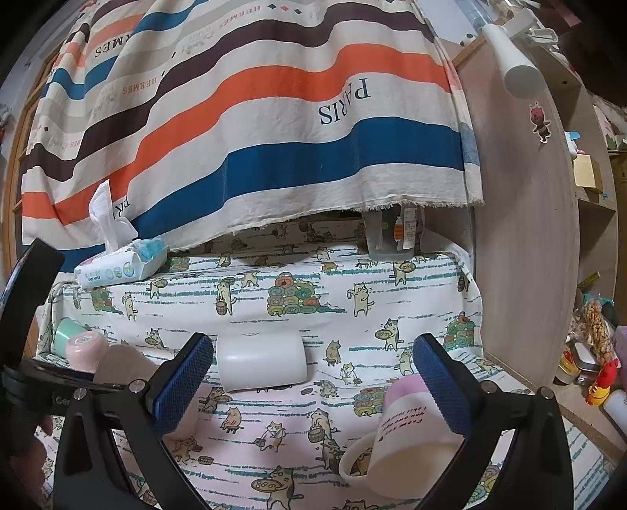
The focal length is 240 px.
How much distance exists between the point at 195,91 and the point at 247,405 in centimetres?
50.1

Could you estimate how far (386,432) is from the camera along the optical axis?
138 mm

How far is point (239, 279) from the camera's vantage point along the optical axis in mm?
340

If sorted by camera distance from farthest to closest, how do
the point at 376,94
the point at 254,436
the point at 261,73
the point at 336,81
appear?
the point at 336,81 → the point at 261,73 → the point at 376,94 → the point at 254,436

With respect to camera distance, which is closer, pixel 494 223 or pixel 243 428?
pixel 243 428

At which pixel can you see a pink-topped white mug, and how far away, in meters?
(408,436), 0.120 meters

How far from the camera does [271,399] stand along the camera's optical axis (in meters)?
0.27

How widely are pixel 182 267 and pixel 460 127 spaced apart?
21.59 inches

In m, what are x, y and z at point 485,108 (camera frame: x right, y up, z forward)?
(0.260, 0.236, 0.235)

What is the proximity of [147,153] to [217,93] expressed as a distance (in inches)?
7.20

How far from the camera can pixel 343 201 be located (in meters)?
0.36

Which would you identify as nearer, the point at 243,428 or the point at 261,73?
the point at 243,428

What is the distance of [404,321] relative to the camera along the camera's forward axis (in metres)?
0.35

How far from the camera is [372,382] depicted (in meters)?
0.33

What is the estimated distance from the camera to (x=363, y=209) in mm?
316

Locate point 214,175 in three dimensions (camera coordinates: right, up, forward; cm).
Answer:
(-16.0, 14.3, 34.8)

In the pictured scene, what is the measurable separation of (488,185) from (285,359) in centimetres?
38.2

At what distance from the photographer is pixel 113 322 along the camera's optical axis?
0.34 meters
